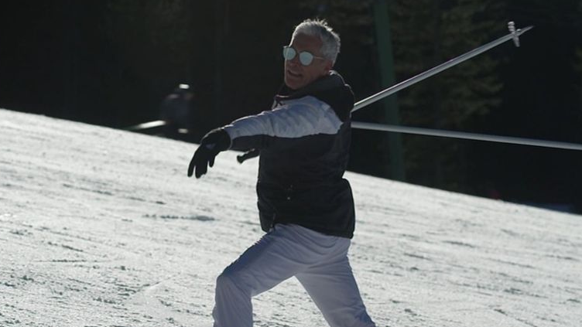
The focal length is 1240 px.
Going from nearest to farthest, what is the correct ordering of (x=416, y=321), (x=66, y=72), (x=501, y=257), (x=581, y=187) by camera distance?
(x=416, y=321)
(x=501, y=257)
(x=66, y=72)
(x=581, y=187)

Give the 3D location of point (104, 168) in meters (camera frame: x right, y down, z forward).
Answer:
(-2.02, 0.05, 13.52)

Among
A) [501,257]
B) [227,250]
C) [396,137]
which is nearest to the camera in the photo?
[227,250]

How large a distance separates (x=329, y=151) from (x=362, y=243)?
641 cm

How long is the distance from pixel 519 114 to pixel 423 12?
1712cm

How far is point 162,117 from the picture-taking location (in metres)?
25.7

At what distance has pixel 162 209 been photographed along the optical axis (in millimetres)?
11052

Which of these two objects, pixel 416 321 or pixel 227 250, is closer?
pixel 416 321

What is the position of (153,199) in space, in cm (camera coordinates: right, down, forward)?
(-128, 34, 1165)

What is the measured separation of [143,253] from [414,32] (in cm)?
4971

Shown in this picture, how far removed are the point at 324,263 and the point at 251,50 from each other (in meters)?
55.3

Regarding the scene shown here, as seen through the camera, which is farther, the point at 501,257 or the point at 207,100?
the point at 207,100

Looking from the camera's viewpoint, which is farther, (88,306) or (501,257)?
(501,257)

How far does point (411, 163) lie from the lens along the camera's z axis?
5698 cm

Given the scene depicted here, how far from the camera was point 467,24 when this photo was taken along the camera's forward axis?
57284mm

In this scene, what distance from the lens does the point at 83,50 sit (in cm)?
5424

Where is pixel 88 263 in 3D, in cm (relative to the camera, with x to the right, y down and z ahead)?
(-123, 61, 762)

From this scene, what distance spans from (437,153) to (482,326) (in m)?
50.5

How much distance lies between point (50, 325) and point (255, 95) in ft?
180

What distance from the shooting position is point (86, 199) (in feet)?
35.7

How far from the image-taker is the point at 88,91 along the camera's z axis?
55.9 m

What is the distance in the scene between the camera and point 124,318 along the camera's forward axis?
6167 mm

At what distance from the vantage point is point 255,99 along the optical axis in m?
60.4
